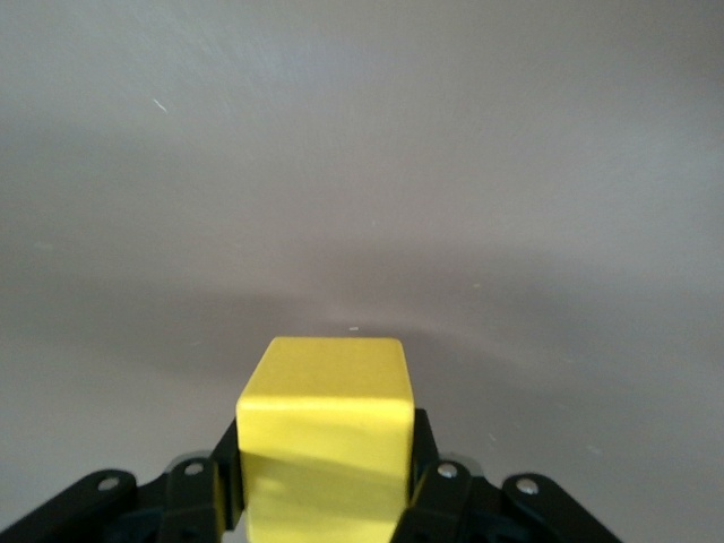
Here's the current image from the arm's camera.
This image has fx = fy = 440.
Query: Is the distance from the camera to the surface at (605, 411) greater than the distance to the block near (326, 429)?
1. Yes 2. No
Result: 1
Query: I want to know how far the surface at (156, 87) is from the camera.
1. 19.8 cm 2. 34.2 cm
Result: 1
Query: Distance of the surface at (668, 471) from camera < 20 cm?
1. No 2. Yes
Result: 1
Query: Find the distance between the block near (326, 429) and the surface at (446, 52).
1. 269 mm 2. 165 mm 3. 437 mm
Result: 2
